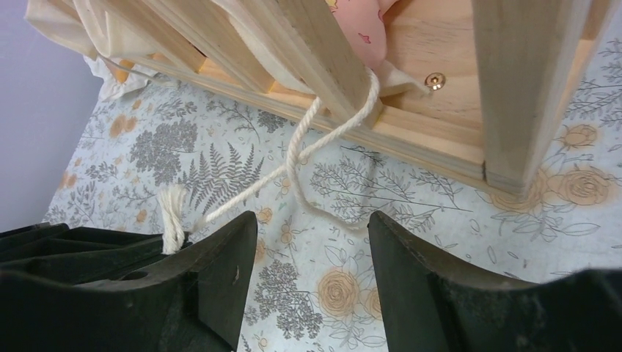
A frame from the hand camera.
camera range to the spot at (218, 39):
18.0 cm.
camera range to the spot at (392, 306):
10.5 cm.
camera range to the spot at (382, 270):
12.0 cm.
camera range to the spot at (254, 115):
40.5 cm.
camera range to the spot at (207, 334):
8.1 cm.
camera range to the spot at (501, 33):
6.6 cm.
